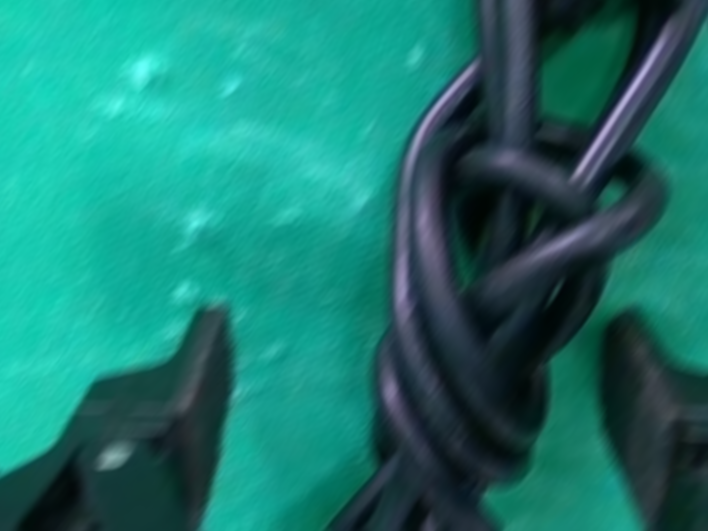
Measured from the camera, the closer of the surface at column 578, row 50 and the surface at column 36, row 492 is the surface at column 36, row 492.
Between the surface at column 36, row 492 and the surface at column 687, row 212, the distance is 117 mm.
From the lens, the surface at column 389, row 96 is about 160 mm away.
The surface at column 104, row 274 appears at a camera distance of 171 mm.
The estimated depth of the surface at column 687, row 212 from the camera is 155 mm.
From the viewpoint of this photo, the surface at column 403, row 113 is 160 mm away.
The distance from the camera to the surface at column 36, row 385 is 176 mm.
